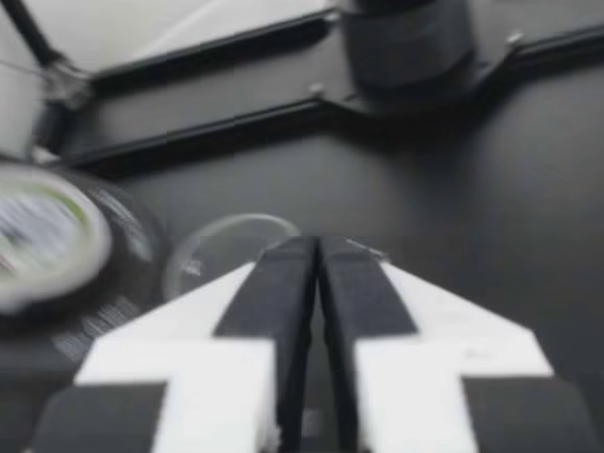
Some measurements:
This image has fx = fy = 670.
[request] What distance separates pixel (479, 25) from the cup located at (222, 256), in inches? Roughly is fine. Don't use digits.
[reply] Thirteen inches.
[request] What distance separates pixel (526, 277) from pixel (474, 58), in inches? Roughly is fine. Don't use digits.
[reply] Nine inches.
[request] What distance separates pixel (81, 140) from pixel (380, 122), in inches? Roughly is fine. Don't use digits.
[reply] Thirteen inches.
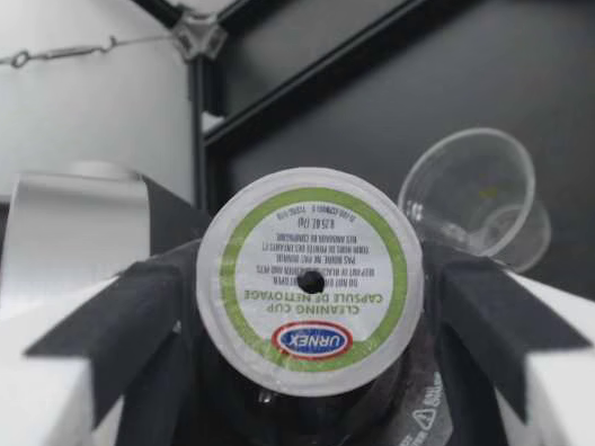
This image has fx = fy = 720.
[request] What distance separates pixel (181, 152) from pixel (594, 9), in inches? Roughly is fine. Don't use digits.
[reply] Sixteen inches.
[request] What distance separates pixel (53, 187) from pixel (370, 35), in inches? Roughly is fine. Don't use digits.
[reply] Twenty inches.
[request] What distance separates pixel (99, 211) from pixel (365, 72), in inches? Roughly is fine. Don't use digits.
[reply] Twenty inches.
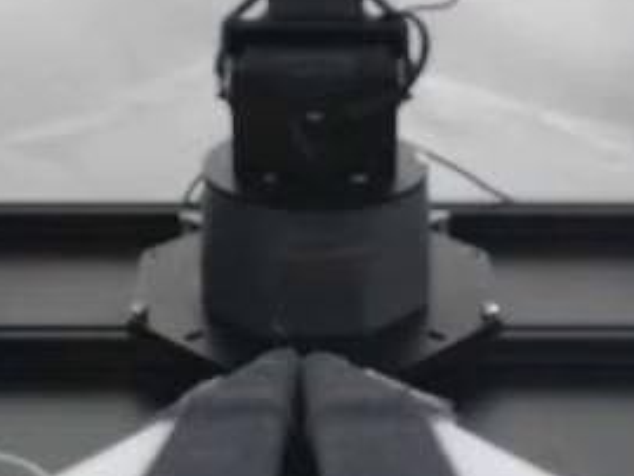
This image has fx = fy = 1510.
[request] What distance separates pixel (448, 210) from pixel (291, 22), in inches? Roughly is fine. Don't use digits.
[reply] Ten inches.
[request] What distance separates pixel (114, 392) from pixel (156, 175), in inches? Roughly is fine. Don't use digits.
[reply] Eleven inches.
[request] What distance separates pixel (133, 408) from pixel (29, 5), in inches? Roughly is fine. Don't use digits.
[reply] Fourteen inches.
